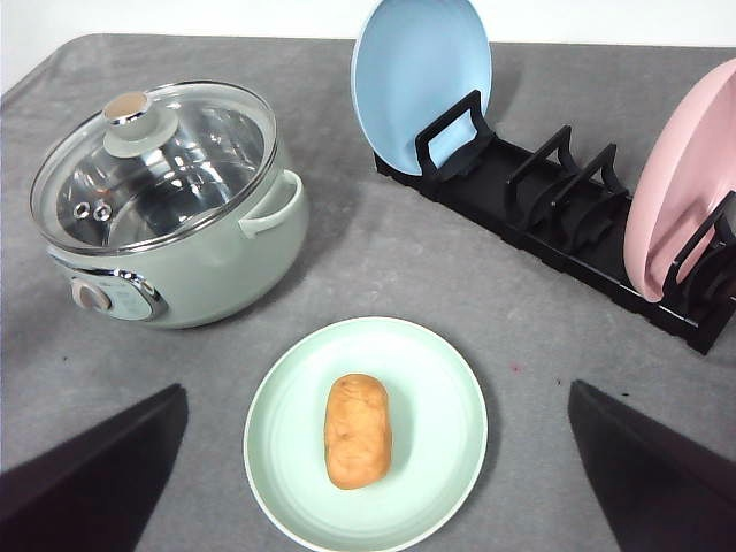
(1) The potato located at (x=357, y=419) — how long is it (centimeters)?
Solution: 8.5 cm
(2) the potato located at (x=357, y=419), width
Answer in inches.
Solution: 2.0 in
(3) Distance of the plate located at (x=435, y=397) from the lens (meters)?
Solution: 0.450 m
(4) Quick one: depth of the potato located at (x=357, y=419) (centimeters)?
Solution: 39.8 cm
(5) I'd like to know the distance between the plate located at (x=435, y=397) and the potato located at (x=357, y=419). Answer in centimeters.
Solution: 8.4 cm
